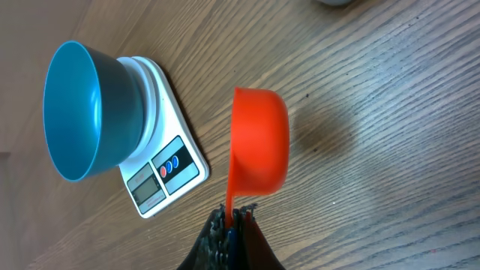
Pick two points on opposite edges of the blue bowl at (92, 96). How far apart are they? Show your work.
Actual span ≈ 13.6 cm
Opposite edges: (93, 49), (93, 174)
Apparent span = 174 − 49 = 125 px
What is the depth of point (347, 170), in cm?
20.8
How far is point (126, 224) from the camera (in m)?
0.409
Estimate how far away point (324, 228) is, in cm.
22.0
